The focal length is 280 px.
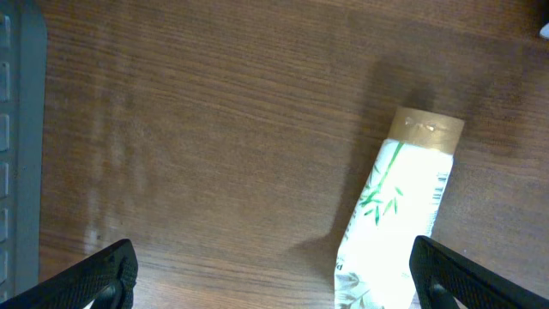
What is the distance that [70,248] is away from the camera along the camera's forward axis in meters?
0.273

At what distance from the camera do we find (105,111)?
0.822ft

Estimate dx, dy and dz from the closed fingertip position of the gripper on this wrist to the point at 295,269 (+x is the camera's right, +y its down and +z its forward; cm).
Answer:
(2.0, 7.6, 17.3)

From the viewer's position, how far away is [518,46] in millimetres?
228

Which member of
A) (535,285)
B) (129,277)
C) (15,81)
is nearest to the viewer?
(129,277)

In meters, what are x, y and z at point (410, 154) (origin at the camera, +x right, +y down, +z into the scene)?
(0.098, 0.000, 0.203)

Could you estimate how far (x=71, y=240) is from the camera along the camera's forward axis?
27.2cm

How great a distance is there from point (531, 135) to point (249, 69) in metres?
0.252

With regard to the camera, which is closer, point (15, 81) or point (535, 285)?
point (15, 81)

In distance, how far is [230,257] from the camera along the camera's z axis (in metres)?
0.269

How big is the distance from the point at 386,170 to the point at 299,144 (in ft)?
0.248

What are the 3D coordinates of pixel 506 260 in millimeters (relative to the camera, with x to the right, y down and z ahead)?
(217, 99, 259)

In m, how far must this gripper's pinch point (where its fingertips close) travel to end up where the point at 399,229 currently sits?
0.151

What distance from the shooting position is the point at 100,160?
10.15 inches

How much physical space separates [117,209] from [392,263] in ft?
0.819

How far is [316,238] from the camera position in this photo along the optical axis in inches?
10.32

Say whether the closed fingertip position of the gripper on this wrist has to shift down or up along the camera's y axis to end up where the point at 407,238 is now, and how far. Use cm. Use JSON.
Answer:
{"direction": "down", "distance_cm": 2.9}

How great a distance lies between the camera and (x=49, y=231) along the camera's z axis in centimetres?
27.1

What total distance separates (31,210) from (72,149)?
69 millimetres

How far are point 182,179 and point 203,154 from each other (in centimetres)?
3.2

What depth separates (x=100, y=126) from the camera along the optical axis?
0.253 m

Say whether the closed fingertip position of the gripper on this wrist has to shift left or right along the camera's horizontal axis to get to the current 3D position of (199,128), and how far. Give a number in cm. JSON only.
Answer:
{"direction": "left", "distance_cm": 6.7}

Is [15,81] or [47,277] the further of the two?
[47,277]

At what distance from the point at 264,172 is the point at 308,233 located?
70 millimetres

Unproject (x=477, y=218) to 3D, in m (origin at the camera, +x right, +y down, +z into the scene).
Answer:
(0.185, 0.058, 0.253)

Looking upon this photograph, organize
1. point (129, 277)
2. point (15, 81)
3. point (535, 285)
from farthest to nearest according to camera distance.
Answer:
point (535, 285)
point (15, 81)
point (129, 277)

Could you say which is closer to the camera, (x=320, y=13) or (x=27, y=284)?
(x=320, y=13)
